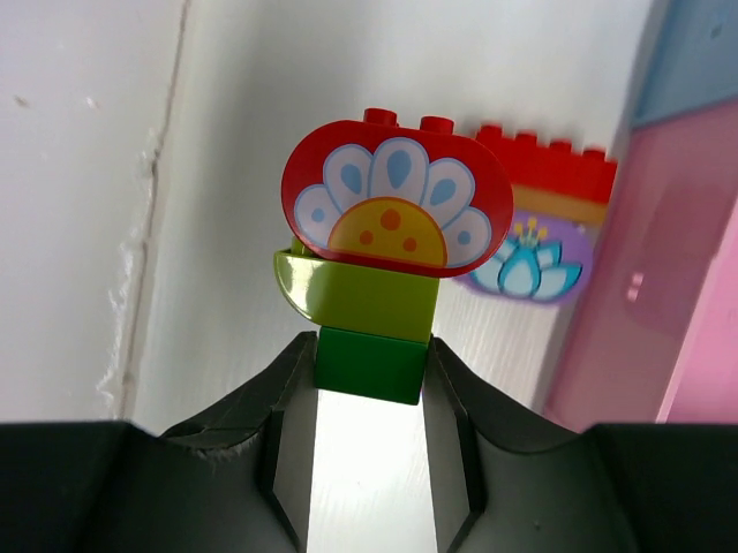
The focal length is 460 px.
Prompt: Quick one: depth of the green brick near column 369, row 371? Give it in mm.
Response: 131

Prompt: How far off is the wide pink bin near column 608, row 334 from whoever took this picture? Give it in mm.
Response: 202

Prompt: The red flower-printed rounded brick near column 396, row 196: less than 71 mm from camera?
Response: No.

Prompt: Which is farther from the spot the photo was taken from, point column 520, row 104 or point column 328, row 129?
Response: point column 520, row 104

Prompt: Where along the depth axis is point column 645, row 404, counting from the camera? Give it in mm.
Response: 168

